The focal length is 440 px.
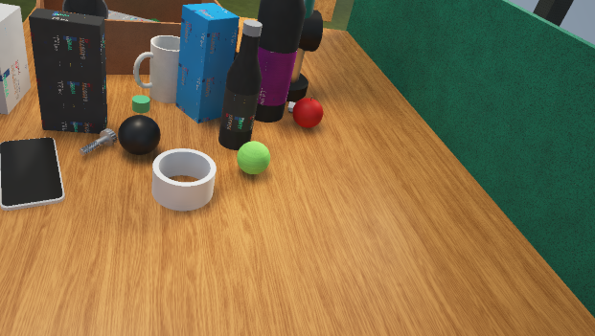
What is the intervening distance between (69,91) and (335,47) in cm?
86.4

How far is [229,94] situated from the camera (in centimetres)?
74.4

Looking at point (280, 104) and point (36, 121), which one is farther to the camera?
point (280, 104)

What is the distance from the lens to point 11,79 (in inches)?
29.23

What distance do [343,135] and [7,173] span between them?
0.60m

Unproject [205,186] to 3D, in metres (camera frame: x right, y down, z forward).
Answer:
(-0.135, 0.026, 0.646)

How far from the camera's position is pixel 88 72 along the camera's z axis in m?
0.69

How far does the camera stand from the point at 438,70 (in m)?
1.02

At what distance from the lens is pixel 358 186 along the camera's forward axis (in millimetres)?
796

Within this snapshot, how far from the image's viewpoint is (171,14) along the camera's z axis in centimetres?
119.0

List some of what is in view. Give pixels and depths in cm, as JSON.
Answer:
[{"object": "bottle", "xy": [279, 40], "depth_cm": 80.1}, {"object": "box", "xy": [70, 70], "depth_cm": 67.9}]

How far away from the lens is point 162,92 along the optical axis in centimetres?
87.0

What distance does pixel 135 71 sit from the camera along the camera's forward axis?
0.83 m

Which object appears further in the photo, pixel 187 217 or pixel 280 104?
pixel 280 104

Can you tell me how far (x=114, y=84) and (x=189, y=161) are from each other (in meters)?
0.33

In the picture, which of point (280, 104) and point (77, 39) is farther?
point (280, 104)

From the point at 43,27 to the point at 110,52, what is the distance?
0.882 feet

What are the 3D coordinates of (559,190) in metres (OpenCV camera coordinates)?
(0.425, 0.037, 0.712)
